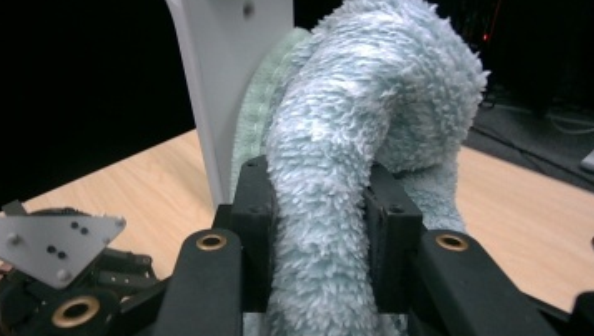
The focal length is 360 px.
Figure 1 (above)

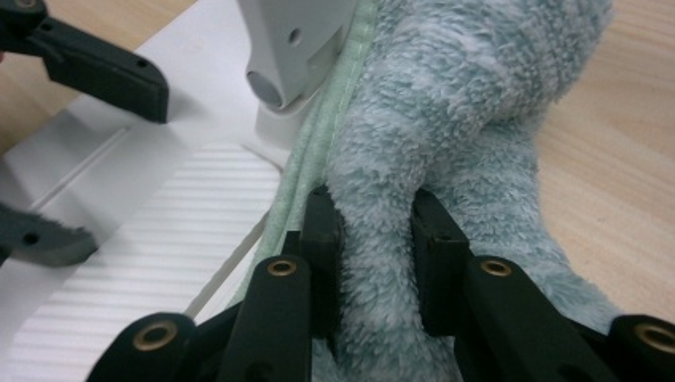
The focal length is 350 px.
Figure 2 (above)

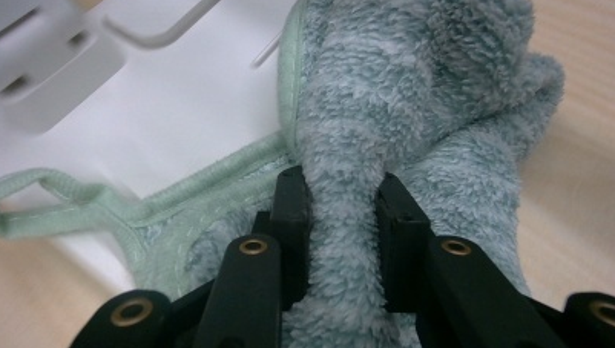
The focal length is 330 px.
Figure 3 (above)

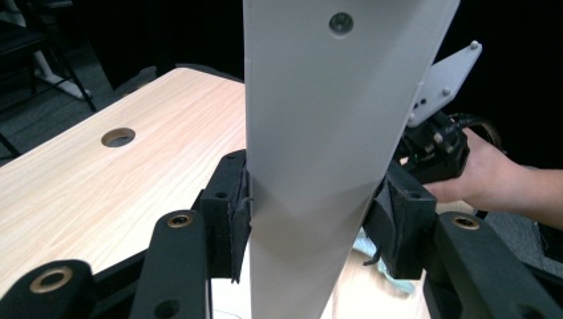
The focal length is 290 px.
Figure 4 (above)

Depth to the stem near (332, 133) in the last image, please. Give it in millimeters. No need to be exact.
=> The distance from the camera to the stem near (332, 133) in the last image comes out to 76 mm.
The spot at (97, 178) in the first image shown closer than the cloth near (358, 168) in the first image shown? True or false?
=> False.
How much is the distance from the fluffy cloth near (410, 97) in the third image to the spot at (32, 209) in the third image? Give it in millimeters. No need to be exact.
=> distance from the fluffy cloth near (410, 97) in the third image to the spot at (32, 209) in the third image is roughly 126 mm
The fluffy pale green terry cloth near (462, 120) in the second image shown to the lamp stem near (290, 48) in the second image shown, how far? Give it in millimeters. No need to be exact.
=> The distance separating the fluffy pale green terry cloth near (462, 120) in the second image shown and the lamp stem near (290, 48) in the second image shown is roughly 47 mm.
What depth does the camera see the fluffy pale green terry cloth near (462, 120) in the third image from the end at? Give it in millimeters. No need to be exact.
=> The distance from the camera to the fluffy pale green terry cloth near (462, 120) in the third image from the end comes out to 77 mm.
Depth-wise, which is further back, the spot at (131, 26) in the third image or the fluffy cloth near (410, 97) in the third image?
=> For the spot at (131, 26) in the third image versus the fluffy cloth near (410, 97) in the third image, the deeper object is the spot at (131, 26) in the third image.
